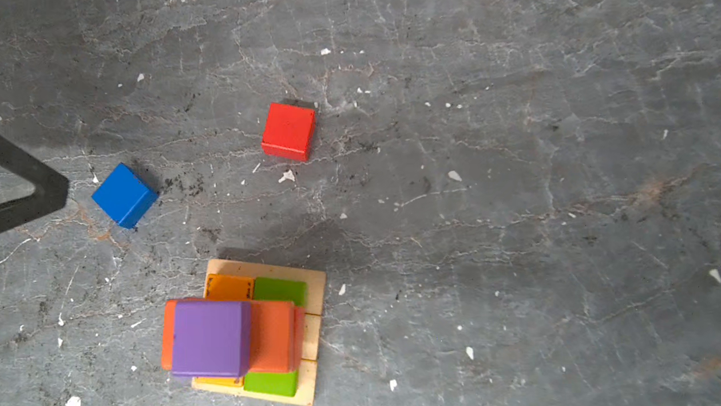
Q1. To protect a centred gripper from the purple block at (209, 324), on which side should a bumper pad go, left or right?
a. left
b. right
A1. a. left

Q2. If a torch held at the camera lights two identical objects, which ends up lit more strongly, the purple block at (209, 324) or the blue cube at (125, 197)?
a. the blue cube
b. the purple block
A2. b. the purple block

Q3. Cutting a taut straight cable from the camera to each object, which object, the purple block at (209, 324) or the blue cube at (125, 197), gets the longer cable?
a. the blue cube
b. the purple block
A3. a. the blue cube

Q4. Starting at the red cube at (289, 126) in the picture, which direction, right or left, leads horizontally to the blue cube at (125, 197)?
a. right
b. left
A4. b. left

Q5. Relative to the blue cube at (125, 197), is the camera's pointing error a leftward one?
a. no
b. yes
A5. a. no

